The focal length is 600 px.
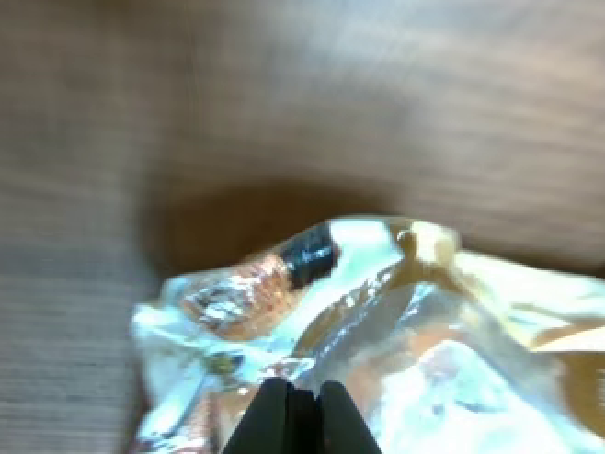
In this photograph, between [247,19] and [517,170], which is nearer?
[247,19]

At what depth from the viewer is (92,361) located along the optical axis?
0.161 m

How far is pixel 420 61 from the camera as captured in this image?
134 millimetres

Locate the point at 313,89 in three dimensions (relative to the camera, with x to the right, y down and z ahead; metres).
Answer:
(0.002, -0.031, 0.134)

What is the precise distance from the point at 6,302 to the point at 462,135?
0.395 ft

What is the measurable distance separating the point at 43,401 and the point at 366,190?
0.105 metres

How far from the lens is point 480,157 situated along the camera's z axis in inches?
5.76

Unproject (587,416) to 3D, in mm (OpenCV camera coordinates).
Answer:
(68, 45, 144)

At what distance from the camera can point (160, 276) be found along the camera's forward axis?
152mm

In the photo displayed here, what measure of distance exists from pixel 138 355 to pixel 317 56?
0.300ft

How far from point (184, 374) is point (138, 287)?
0.082ft

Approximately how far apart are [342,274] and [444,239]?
0.100ft

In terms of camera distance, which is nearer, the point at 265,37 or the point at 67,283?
the point at 265,37

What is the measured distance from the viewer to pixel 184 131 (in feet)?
0.444

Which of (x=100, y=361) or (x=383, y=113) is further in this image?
(x=100, y=361)

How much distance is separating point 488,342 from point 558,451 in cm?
3.3

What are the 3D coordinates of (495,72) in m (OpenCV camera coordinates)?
(0.045, -0.036, 0.137)

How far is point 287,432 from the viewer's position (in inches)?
3.02

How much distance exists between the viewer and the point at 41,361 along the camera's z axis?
159 mm

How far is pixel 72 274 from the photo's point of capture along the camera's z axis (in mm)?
149

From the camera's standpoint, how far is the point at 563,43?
0.444ft
